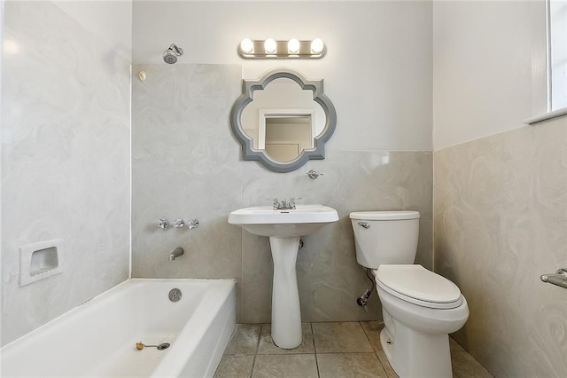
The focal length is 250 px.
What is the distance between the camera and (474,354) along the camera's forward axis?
1268 mm

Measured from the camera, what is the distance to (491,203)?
1155mm

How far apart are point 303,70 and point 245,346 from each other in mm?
1678

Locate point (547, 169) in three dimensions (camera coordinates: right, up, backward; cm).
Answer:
(95, 7, -91)

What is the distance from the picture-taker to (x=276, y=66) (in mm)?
1618

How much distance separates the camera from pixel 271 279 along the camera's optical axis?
5.28 feet

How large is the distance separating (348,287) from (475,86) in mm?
1325

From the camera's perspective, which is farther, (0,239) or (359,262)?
(359,262)

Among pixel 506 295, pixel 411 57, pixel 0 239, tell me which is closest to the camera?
pixel 0 239

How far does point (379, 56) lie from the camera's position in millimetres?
1630

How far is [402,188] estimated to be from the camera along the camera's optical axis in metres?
1.63

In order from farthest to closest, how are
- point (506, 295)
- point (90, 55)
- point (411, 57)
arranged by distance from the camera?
point (411, 57)
point (90, 55)
point (506, 295)

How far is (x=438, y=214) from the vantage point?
1593mm

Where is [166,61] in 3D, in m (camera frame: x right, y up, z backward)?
(-0.65, 0.71, -1.41)

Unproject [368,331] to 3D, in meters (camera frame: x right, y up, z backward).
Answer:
(0.51, -0.86, -1.51)

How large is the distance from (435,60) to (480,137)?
687mm

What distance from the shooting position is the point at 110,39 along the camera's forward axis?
142 centimetres

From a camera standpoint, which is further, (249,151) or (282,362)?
(249,151)

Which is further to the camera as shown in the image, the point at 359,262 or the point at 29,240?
the point at 359,262

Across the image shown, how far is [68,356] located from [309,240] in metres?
1.25

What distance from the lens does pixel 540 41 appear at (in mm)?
950

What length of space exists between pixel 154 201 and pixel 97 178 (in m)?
0.35

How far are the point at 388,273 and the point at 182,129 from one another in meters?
1.46
